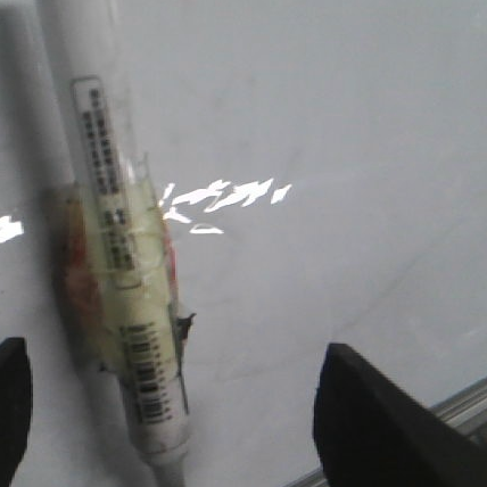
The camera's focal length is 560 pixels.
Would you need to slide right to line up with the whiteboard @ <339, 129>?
Yes.

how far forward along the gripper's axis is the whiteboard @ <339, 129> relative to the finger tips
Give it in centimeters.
Approx. 9.1 centimeters.

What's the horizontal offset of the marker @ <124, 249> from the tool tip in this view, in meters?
0.011 meters to the left.

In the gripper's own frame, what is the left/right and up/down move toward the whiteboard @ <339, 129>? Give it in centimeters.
5.6 centimeters to the right, 3.4 centimeters up.

